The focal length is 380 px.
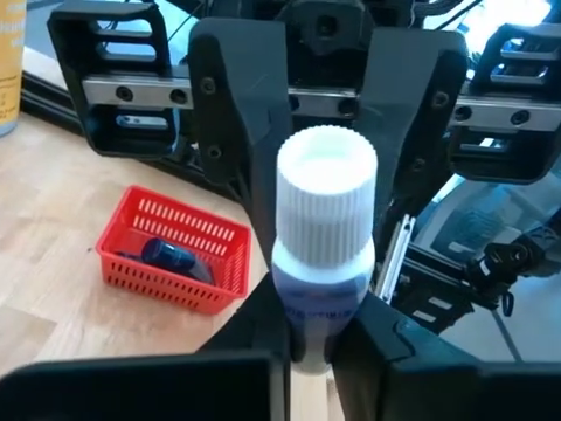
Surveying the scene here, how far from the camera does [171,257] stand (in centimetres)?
38.8

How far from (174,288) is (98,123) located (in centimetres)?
25.4

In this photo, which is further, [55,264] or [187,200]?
[187,200]

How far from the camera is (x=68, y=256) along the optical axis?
38.9 centimetres

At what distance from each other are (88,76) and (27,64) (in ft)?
1.892

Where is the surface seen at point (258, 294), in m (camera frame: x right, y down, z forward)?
(-0.005, 0.019, 0.086)

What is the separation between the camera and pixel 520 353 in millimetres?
2123

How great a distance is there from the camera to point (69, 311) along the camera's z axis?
0.348 metres

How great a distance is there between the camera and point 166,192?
53.5cm

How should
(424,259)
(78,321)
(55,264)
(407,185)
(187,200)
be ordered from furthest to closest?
(424,259) → (187,200) → (55,264) → (78,321) → (407,185)

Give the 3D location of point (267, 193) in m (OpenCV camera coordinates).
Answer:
(-0.004, -0.004, 0.100)

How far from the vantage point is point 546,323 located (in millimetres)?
2446

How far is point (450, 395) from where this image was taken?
0.041 m

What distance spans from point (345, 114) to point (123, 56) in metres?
0.085

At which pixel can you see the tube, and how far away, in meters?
(323, 239), 0.067 meters

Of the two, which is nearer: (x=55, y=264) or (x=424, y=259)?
(x=55, y=264)

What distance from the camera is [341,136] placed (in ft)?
0.225

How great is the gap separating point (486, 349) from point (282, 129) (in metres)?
2.387
